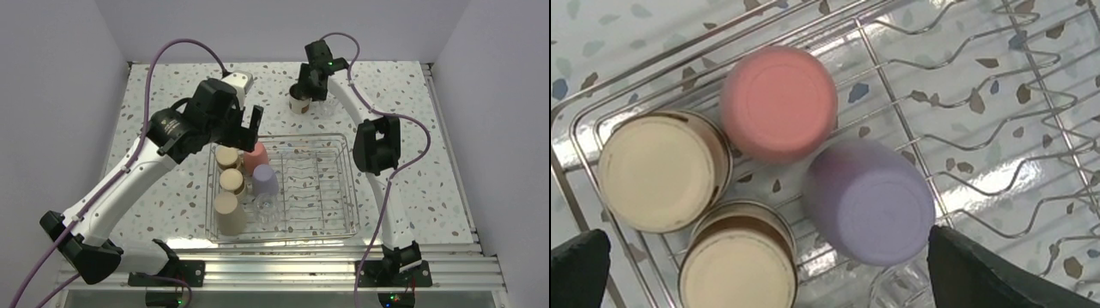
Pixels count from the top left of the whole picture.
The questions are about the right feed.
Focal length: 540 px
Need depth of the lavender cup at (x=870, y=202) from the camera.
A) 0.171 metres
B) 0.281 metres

B

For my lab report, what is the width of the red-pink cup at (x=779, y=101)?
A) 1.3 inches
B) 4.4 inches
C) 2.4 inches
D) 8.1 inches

C

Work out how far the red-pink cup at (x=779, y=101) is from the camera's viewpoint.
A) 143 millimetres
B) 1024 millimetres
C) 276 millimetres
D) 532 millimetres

C

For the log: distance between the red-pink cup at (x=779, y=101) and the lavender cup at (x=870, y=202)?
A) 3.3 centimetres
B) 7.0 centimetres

B

